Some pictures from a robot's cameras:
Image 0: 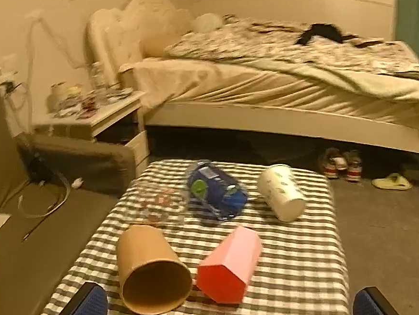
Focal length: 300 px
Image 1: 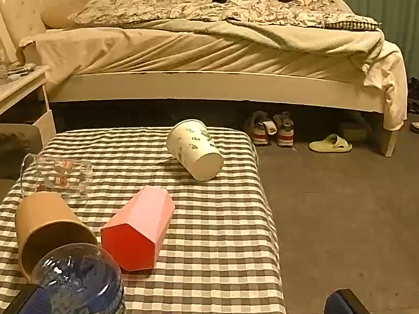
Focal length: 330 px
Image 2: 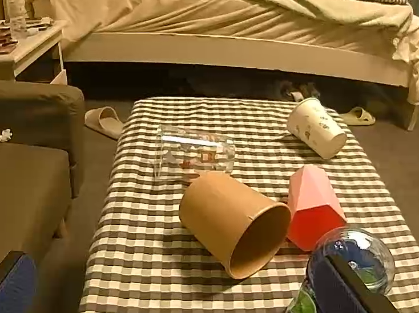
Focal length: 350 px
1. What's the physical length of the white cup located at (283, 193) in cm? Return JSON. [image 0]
{"result_cm": 10.2}
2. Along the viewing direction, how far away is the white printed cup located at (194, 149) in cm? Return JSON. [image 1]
{"result_cm": 47.9}
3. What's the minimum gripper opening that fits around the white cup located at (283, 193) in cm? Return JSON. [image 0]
{"result_cm": 6.1}
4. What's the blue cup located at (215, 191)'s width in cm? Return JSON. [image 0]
{"result_cm": 11.4}
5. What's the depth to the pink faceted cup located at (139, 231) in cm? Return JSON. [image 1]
{"result_cm": 32.8}
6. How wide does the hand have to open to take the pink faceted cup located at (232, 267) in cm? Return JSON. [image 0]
{"result_cm": 5.8}
